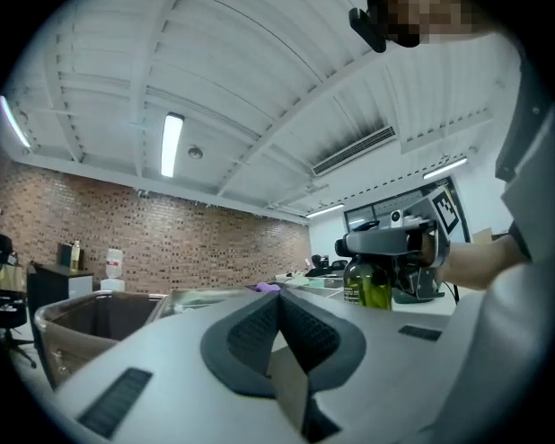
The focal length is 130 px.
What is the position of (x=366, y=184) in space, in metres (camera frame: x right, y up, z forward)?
(3.044, 1.269, 3.997)

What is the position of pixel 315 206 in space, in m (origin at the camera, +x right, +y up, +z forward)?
(1.643, 0.678, 5.644)

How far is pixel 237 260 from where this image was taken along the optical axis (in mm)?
3791

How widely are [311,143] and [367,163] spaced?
1733mm

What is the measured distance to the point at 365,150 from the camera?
6.763ft

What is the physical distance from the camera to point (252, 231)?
4392 mm

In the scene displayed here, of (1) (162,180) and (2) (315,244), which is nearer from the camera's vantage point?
(1) (162,180)

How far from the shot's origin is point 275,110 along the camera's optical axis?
1741 mm

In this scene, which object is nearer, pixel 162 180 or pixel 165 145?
pixel 165 145

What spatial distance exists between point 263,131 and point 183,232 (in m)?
2.901

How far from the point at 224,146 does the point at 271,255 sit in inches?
144.36

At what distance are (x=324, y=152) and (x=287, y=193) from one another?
1708 millimetres

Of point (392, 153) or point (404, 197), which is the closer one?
point (392, 153)

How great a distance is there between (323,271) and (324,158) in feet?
9.350

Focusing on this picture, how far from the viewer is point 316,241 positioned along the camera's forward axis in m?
6.099

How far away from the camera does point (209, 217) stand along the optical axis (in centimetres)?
352.0

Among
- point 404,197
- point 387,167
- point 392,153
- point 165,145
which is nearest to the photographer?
point 165,145

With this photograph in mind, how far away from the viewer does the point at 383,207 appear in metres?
4.338

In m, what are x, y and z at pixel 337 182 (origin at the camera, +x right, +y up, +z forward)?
(1.835, 1.231, 3.840)

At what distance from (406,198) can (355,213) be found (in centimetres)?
207.2

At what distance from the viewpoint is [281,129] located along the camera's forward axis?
1880mm

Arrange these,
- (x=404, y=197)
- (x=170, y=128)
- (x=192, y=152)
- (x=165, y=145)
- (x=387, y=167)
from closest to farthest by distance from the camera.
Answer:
(x=170, y=128) < (x=165, y=145) < (x=192, y=152) < (x=387, y=167) < (x=404, y=197)

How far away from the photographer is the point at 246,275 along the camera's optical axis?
12.667 feet
